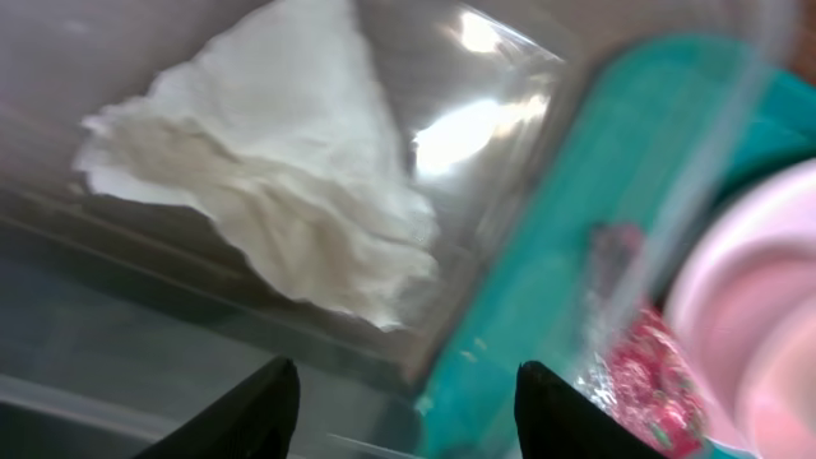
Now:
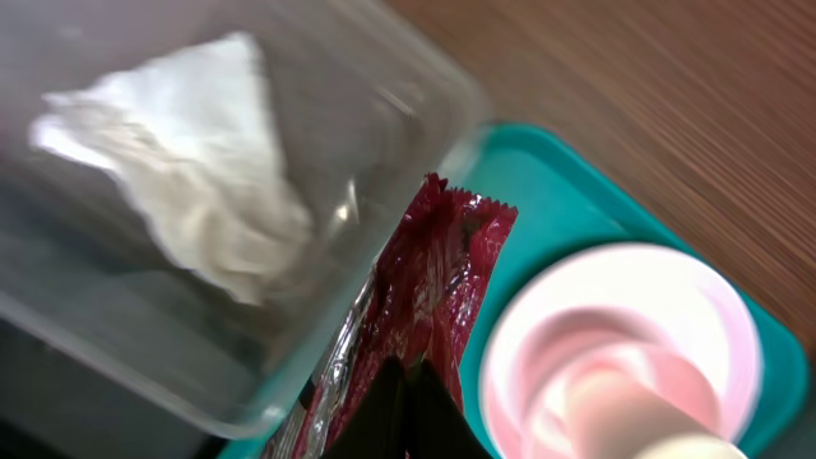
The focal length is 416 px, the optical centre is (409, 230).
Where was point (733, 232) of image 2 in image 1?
out of view
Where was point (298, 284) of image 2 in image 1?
[426, 286]
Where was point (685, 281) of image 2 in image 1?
out of view
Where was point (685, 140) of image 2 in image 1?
out of view
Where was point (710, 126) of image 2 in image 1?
out of view
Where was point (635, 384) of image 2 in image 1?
out of view
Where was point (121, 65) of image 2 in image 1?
[146, 63]
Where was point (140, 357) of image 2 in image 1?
hidden
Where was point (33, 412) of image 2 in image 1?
out of view
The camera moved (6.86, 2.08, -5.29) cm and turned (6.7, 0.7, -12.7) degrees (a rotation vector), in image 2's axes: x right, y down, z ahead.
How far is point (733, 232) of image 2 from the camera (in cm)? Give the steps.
Same point in image 1: out of view, so can't triangulate
Depth ≈ 28.2 cm
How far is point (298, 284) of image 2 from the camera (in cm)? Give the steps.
Same point in image 1: (426, 286)
Lens distortion: small
Without the rotation = (426, 286) rotated by (-6.7, -0.7, 12.7) degrees = (403, 338)
Shift in x = 403 - 298 = 105 px
Pixels from centre = 403 - 409 = -6 px
Depth = (focal length · move right - pixels from centre · move ahead) / shift = (416 · 6.86 - (-6) · (-5.29)) / 105 = (2853.76 - 31.74) / 105 = 2822.02 / 105 = 26.9 cm
